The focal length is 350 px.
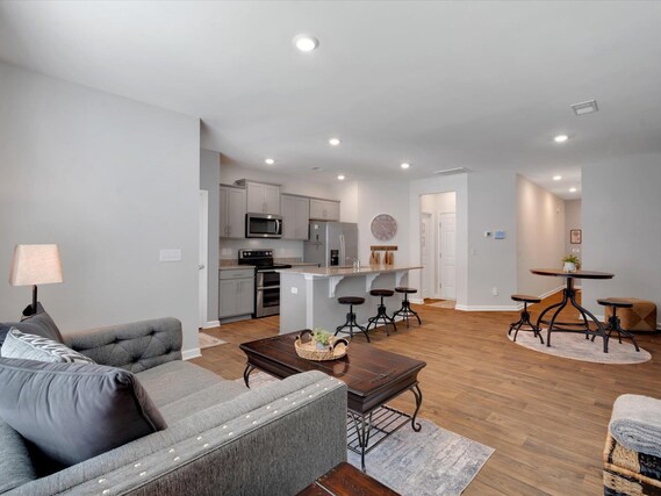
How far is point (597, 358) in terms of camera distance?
3837 mm

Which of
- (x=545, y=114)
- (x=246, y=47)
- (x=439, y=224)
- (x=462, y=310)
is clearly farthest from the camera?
(x=439, y=224)

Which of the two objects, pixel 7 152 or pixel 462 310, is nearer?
pixel 7 152

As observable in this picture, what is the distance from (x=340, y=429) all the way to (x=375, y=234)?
6.53 metres

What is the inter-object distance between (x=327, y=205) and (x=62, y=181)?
207 inches

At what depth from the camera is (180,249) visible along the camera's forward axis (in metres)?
3.69

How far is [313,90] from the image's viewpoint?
314 centimetres

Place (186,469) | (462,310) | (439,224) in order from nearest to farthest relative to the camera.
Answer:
(186,469)
(462,310)
(439,224)

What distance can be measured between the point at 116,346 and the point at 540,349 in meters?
4.43

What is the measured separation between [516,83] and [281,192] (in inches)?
189

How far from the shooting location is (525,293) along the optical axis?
23.4 ft

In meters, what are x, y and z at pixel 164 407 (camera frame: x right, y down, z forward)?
(-0.84, 0.81, 1.77)

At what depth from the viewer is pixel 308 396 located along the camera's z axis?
4.03 ft

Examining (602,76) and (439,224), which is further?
(439,224)

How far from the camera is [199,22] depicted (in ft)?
7.25

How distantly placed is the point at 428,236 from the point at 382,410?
609 cm

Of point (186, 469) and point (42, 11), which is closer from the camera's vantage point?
point (186, 469)

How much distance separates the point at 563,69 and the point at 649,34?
52 centimetres

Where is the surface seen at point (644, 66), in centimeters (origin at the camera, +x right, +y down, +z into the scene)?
(245, -141, 268)

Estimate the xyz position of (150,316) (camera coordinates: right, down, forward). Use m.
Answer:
(-1.81, 0.69, 3.50)

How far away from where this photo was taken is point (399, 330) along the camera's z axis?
5.19 m

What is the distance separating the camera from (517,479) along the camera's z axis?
189 cm

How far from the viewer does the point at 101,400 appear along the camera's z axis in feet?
2.93
